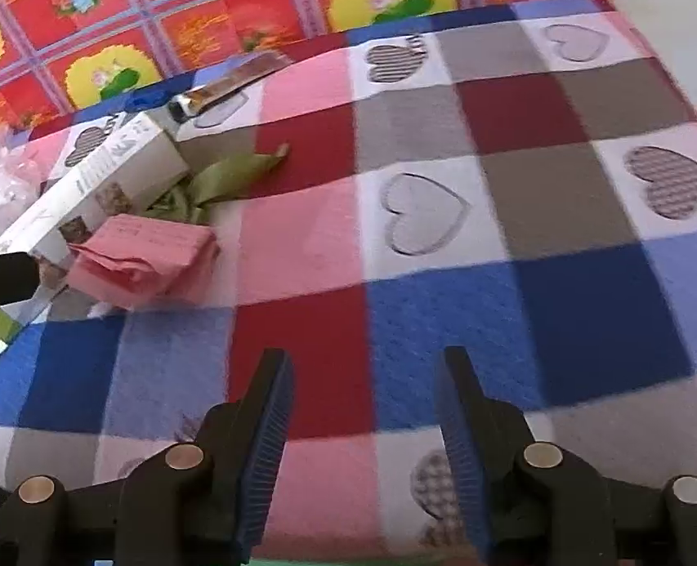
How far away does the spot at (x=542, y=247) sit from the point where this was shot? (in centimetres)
24.1 cm
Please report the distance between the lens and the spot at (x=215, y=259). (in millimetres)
295 mm
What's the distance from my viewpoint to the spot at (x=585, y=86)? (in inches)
11.8 in
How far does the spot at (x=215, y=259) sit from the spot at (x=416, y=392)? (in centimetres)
14.7 cm
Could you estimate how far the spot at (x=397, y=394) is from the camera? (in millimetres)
219 mm
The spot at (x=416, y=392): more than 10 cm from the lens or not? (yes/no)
yes
